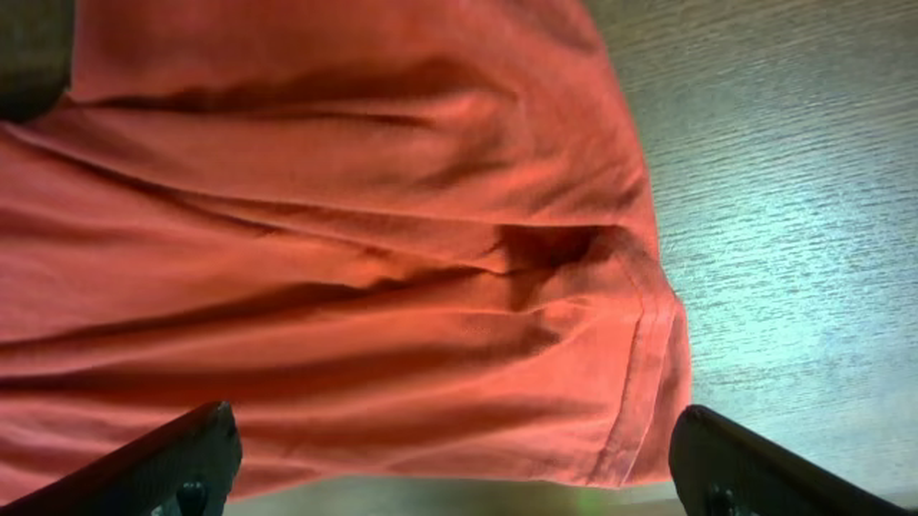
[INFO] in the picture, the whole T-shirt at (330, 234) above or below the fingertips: Above
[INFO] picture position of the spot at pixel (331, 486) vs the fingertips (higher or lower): Lower
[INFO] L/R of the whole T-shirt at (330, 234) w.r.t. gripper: Left
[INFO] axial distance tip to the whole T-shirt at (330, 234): 12.2 cm
